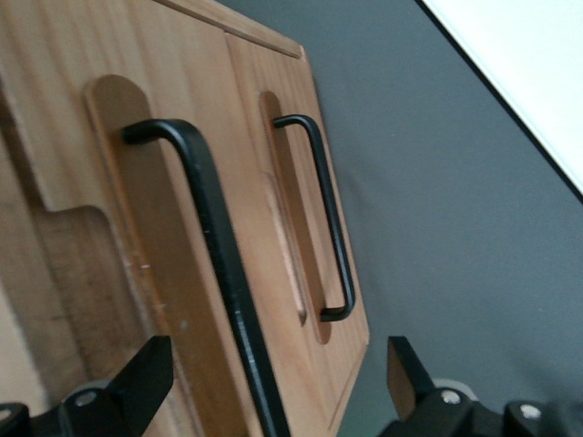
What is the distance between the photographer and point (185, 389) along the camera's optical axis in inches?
6.10

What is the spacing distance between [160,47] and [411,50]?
0.262m

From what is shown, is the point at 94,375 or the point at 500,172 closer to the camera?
the point at 94,375

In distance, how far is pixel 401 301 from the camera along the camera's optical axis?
0.421 metres

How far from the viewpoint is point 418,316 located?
41.8 centimetres

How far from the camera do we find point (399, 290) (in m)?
0.419

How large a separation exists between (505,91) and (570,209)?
125 millimetres

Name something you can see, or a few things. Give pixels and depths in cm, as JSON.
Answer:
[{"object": "thin dark bar handle", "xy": [213, 237], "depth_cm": 13.9}]

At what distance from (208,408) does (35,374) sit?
0.077 metres

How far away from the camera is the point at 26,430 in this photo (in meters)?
0.094

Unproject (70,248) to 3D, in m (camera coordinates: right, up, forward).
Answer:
(-0.075, -0.010, 0.125)

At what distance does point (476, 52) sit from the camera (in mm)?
328

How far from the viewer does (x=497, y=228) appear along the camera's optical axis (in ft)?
1.186

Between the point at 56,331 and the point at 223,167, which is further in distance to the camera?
the point at 223,167

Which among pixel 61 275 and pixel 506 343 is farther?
pixel 506 343

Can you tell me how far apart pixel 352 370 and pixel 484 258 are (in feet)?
0.583

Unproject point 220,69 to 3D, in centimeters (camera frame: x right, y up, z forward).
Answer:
(-4.4, 9.2, 22.6)

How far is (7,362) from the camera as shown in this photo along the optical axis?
4.42 inches
